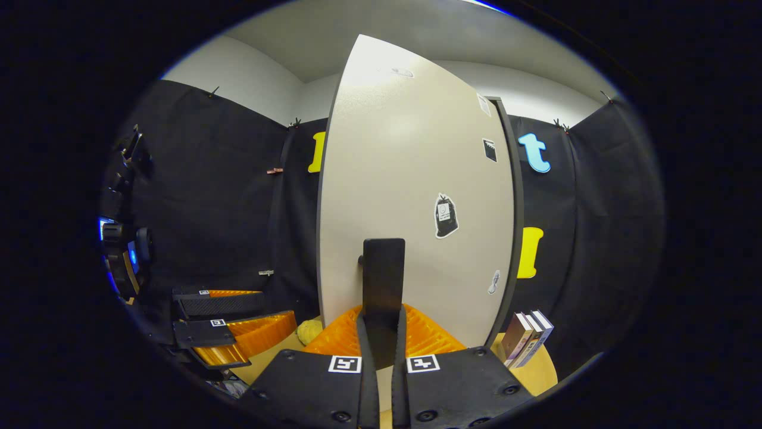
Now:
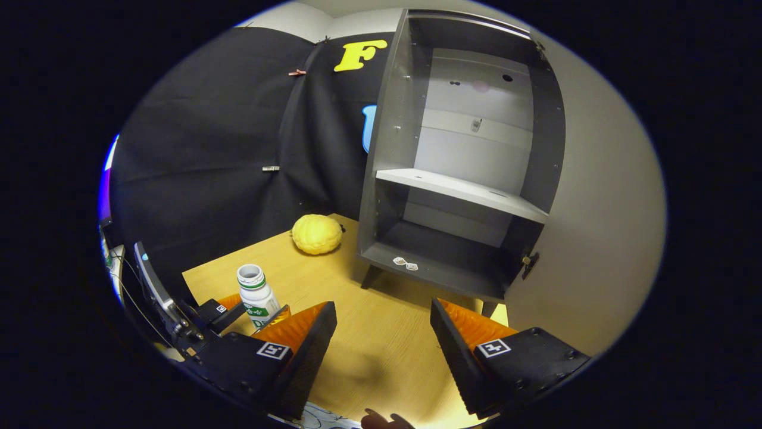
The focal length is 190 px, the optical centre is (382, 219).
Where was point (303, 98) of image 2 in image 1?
[284, 202]
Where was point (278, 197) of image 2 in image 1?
[277, 299]
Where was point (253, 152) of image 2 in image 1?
[249, 257]
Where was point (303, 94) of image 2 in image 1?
[284, 198]
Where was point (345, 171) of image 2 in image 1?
hidden
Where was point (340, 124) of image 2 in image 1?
hidden
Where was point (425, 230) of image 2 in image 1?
hidden
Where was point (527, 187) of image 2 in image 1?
hidden
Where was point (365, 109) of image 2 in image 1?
hidden
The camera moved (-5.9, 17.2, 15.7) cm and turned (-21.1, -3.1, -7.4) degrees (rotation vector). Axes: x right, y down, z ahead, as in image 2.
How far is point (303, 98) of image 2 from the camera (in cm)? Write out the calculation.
Same point in image 1: (284, 202)
Lens distortion: too large to triangulate
Depth ~ 69.1 cm
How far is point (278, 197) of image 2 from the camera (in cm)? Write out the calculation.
Same point in image 1: (277, 299)
Lens distortion: too large to triangulate
Depth ~ 83.2 cm
